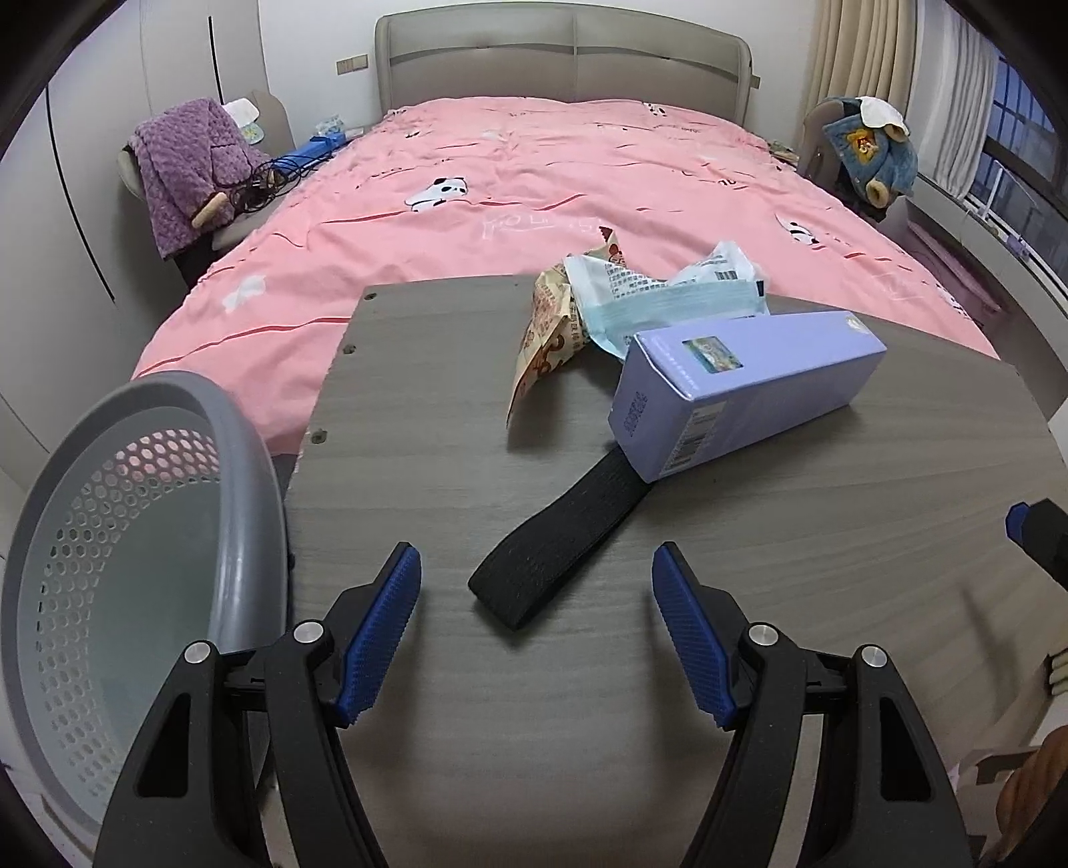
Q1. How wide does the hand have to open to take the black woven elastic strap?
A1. 2.0 cm.

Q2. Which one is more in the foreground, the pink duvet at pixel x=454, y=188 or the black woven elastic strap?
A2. The black woven elastic strap.

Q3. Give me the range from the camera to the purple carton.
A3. 11.0 cm.

